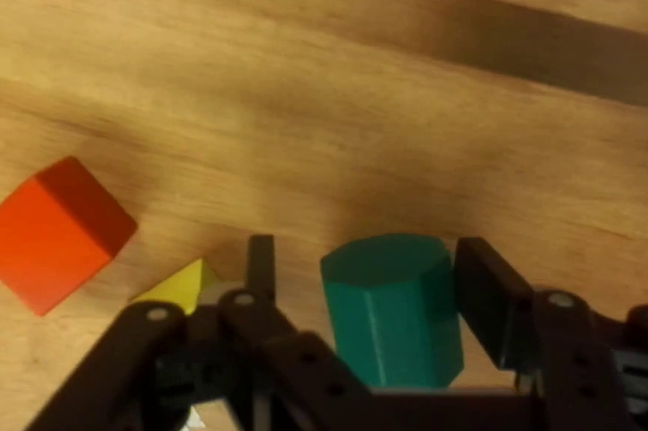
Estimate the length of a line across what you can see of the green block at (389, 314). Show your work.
Real size ≈ 3.6 cm
Edge pixels: (331, 324), (454, 305)
Size in the image = sqrt((454 - 331)^2 + (324 - 305)^2) = 124 px
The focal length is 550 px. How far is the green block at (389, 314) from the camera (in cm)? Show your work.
Distance = focal length * real size / size in the image = 550 * 3.6 / 124 = 16.0 cm
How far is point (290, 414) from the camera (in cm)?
8.7
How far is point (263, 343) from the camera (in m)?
0.10
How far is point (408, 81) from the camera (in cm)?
16.8
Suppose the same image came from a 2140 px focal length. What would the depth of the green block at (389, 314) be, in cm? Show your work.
Distance = focal length * real size / size in the image = 2140 * 3.6 / 124 = 62.1 cm
